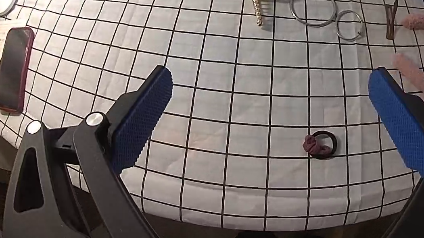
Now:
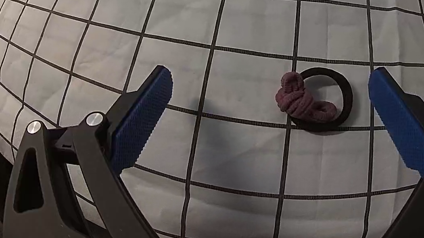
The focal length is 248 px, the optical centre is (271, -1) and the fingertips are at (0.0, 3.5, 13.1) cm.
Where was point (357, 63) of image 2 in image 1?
[339, 126]
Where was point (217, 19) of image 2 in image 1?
[269, 112]
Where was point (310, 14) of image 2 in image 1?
[315, 104]
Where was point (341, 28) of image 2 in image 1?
[330, 109]
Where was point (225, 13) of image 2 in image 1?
[273, 108]
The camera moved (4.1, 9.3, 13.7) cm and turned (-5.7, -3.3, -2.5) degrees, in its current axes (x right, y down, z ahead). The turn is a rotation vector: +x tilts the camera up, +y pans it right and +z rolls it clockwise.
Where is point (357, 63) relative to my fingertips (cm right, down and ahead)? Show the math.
In image 1: (339, 126)
Lens distortion: too large to triangulate
Depth by eye ≈ 13.4 cm
Right of the camera ≈ 5.0 cm
Down from the camera ≈ 3.7 cm
Offset = (right, down, depth) - fingertips = (5.0, 3.7, 13.4) - (0.0, 3.5, 13.1) = (5.0, 0.2, 0.3) cm
Would closing now pinch that exact spot? no
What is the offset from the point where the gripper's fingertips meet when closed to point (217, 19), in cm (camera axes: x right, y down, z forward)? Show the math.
In image 1: (269, 112)
Lens distortion: too large to triangulate
Depth by eye ≈ 14.4 cm
Right of the camera = (x - centre x) * depth / focal length = (217 - 271) * 14.4 / 248 = -3.1 cm
Down from the camera = (y - centre y) * depth / focal length = (19 - (-1)) * 14.4 / 248 = 1.2 cm
Offset = (right, down, depth) - fingertips = (-3.1, 1.2, 14.4) - (0.0, 3.5, 13.1) = (-3.1, -2.3, 1.3) cm
Would closing now pinch that exact spot? no
